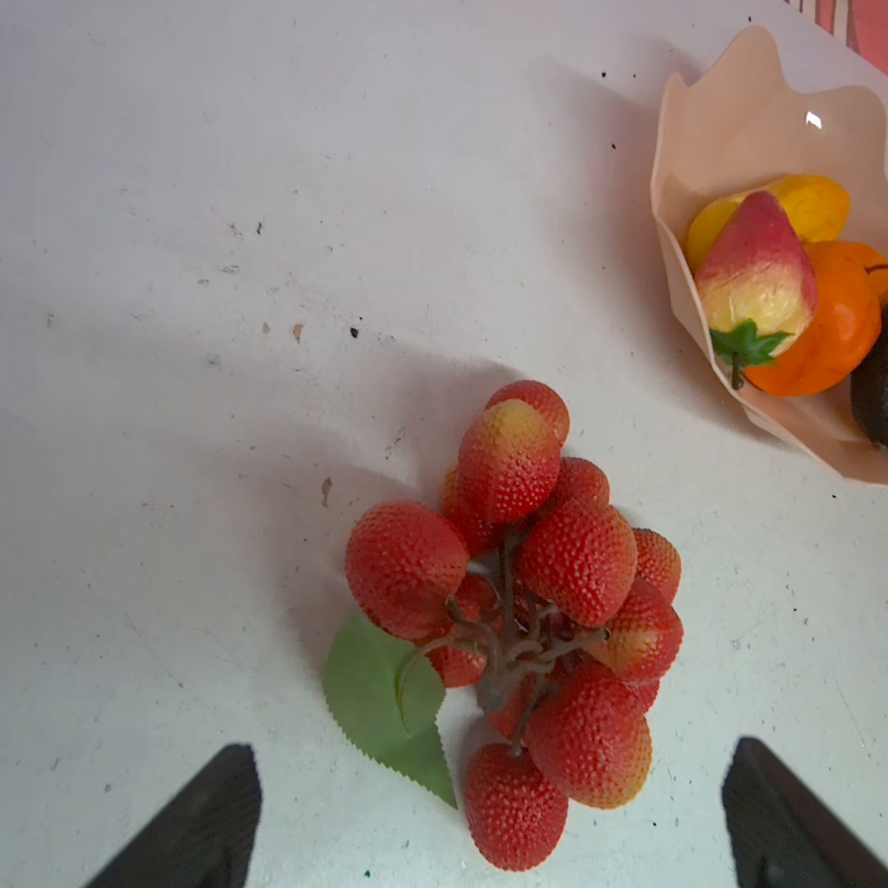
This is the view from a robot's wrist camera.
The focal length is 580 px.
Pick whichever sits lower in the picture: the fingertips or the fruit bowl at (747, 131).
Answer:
The fingertips
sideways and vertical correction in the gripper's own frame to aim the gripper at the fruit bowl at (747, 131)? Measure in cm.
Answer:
Right 16.8 centimeters, then up 9.2 centimeters
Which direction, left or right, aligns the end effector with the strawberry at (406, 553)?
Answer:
Left
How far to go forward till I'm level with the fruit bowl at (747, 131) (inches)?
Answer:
~13.3 inches
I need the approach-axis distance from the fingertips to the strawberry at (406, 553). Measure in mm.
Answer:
~75 millimeters
